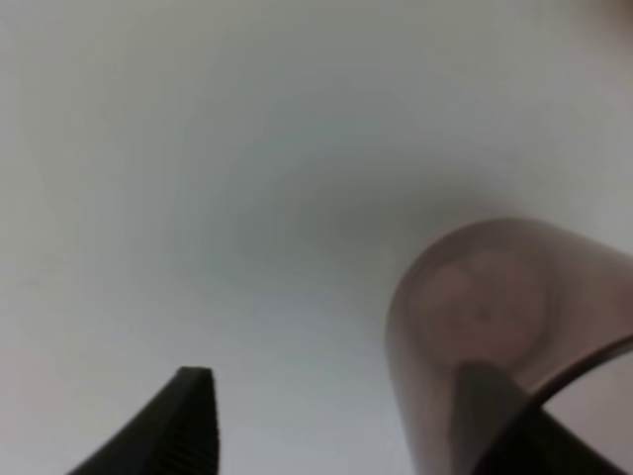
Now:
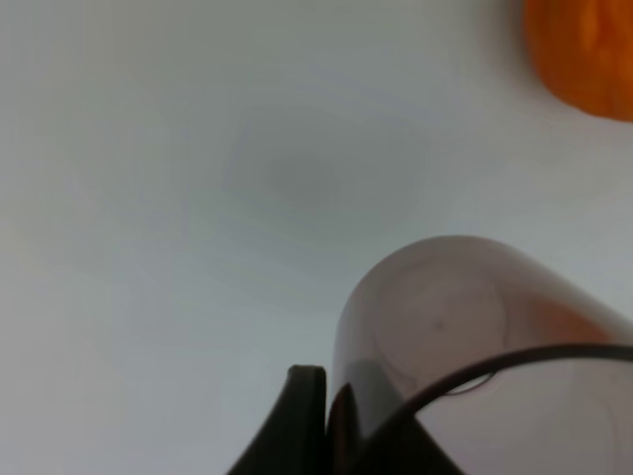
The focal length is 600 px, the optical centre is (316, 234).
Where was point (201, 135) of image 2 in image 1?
[195, 98]
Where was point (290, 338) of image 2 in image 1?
[312, 384]
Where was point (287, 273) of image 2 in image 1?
[310, 293]
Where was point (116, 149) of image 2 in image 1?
[78, 117]
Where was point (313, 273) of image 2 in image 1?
[345, 294]
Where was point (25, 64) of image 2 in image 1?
out of view
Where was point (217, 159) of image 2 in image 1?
[216, 133]
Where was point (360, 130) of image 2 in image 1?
[416, 94]
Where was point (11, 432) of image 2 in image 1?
out of view
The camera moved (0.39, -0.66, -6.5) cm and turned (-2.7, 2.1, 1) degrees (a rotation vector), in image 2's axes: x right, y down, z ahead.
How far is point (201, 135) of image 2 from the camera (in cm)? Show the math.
Same point in image 1: (195, 98)
Lens distortion: small
Without the rotation = (195, 98) rotated by (2.7, -2.1, -1) degrees = (168, 69)
Parallax in y = 69 - 135 = -66 px
Pixels from centre = 69 - 234 = -165 px
Depth = (focal length × move down - pixels from centre × move ahead) / parallax = (600 × (-0.66) - (-165) × (-6.5)) / (-66) = (-396 - 1072.5) / (-66) = -1468.5 / (-66) = 22.2 cm
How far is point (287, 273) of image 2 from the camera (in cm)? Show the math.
Same point in image 1: (310, 293)
Lens distortion: small
Without the rotation = (310, 293) rotated by (2.7, -2.1, -1) degrees = (289, 265)
Parallax in y = 265 - 273 = -8 px, too small to triangulate
Depth ≈ 24.1 cm
